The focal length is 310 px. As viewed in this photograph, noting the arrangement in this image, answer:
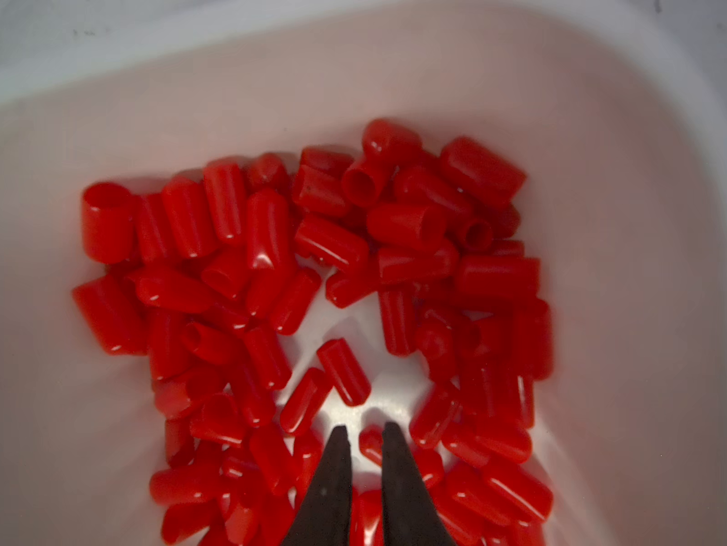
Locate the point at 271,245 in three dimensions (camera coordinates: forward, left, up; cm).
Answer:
(9.6, 2.9, 0.8)

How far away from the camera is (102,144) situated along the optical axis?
0.072 m

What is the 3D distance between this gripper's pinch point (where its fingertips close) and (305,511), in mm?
35

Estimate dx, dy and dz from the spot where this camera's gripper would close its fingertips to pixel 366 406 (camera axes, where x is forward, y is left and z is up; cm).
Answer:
(2.4, -0.1, 0.1)

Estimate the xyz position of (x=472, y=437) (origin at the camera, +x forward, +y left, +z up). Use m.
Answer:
(0.110, -0.039, -0.054)

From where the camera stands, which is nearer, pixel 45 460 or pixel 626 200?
pixel 626 200

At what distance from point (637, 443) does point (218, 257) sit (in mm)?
120

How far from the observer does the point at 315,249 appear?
95 mm

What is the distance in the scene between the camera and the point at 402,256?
0.300ft

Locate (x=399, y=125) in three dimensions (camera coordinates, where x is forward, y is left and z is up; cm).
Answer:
(8.6, -1.0, 3.9)

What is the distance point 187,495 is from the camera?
109 millimetres

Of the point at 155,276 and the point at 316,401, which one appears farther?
the point at 316,401

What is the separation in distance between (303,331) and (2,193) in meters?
0.086

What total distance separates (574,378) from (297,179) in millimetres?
97

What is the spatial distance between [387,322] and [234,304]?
0.183ft

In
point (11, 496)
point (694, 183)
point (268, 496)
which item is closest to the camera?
point (694, 183)

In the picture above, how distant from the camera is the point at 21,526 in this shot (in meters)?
0.079

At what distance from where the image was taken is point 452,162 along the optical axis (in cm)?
8.8

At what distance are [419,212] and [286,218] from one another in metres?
0.042

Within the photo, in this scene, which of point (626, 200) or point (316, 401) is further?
point (316, 401)

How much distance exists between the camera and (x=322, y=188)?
3.60 inches

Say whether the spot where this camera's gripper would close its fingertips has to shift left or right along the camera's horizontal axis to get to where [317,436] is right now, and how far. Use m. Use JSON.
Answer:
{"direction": "left", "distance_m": 0.018}

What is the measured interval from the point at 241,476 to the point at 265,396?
29mm

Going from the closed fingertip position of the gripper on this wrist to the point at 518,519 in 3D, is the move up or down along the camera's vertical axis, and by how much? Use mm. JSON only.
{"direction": "down", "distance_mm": 33}

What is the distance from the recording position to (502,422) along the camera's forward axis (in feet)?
0.352

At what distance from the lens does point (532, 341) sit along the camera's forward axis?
91 mm

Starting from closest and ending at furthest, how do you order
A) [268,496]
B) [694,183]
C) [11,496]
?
1. [694,183]
2. [11,496]
3. [268,496]
